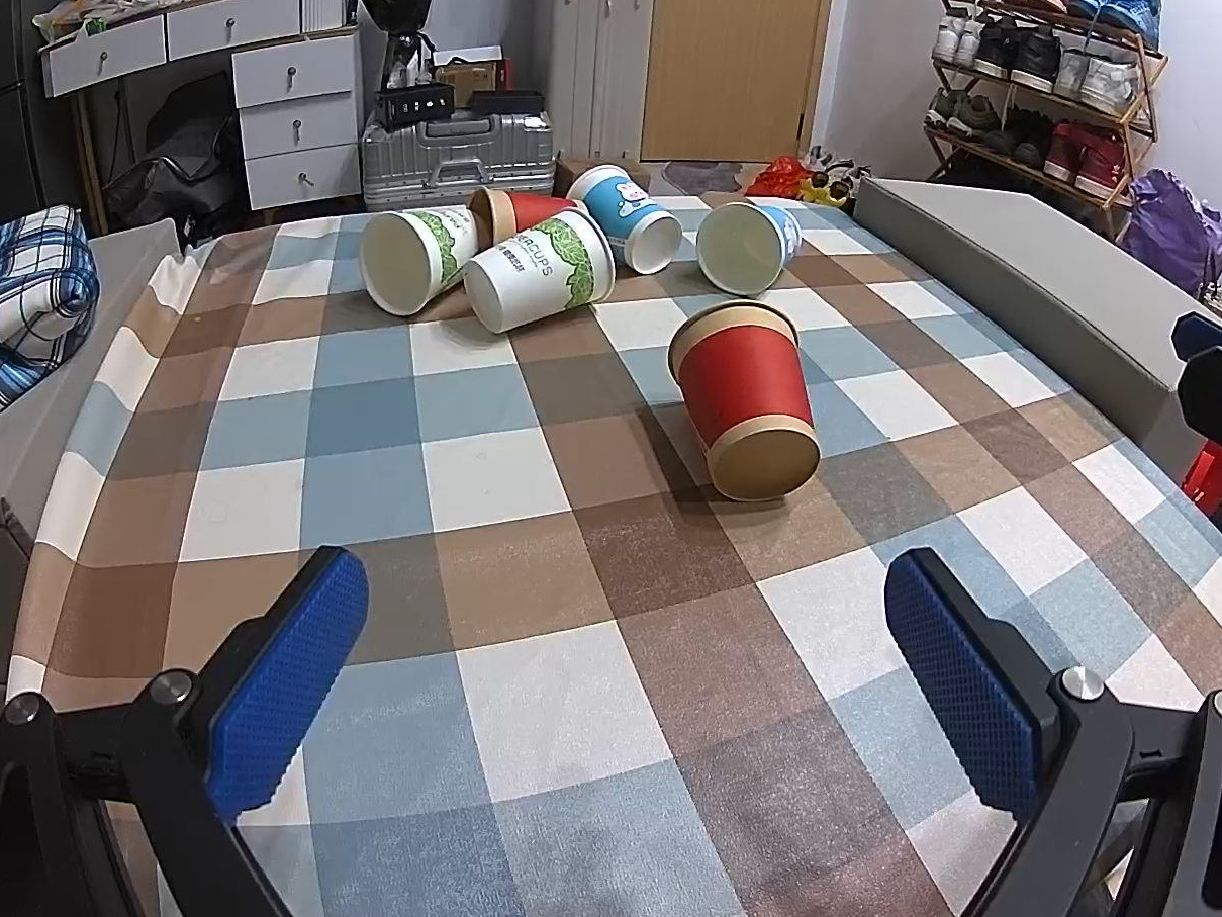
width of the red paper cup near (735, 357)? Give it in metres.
0.056 m
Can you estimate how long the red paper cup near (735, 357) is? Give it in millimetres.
99 mm
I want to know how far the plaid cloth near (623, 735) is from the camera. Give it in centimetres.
19.1 cm
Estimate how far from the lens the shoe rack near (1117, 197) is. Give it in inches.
41.7 in
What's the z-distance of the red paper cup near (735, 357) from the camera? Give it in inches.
11.5 in
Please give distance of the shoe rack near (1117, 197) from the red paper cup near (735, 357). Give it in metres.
1.389 m
